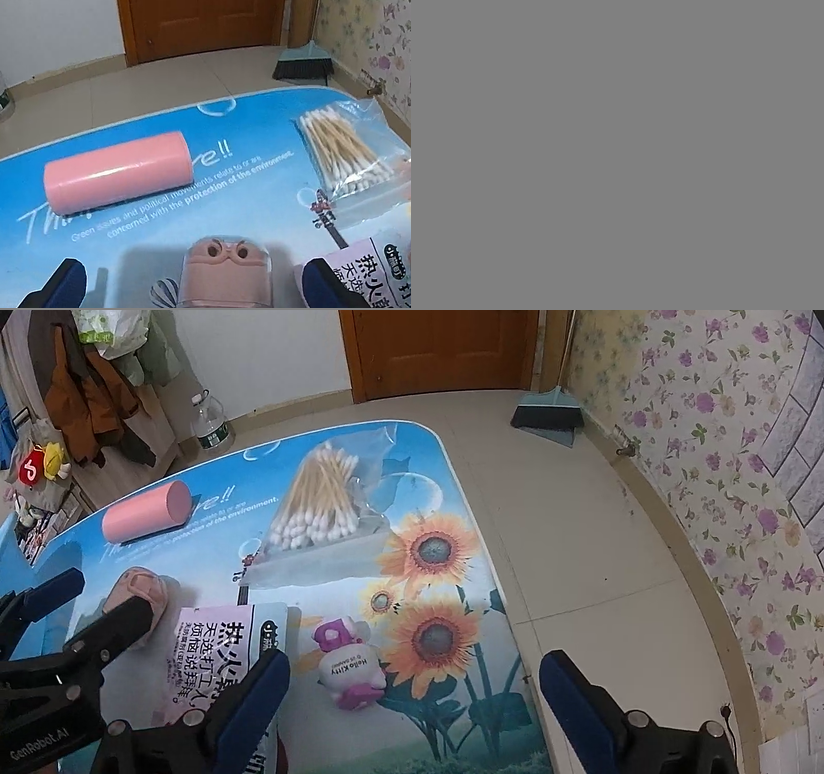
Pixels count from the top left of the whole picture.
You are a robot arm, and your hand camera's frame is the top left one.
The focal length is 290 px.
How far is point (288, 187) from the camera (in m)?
0.178
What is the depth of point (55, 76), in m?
1.279
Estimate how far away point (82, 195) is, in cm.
15.5
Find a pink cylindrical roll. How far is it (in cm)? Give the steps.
Pixel: (117, 173)
Edges: (110, 146), (124, 200)
Apparent span = √((124 - 110)² + (200 - 146)²) = 56 px
Real span ≈ 3.3 cm
Depth = focal length × real span / apparent span = 290 × 3.3 / 56 = 17.1 cm
